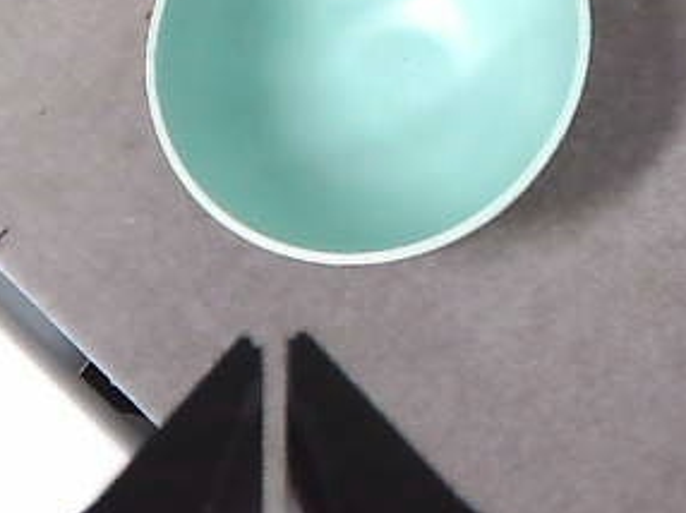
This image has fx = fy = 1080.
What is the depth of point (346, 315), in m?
0.325
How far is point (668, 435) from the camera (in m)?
0.287
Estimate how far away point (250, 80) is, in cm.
33.6
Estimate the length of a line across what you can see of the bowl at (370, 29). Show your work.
True size ≈ 12.4 cm
Edges: (147, 47), (588, 47)
Size in the image = 588 - 147 = 441 px
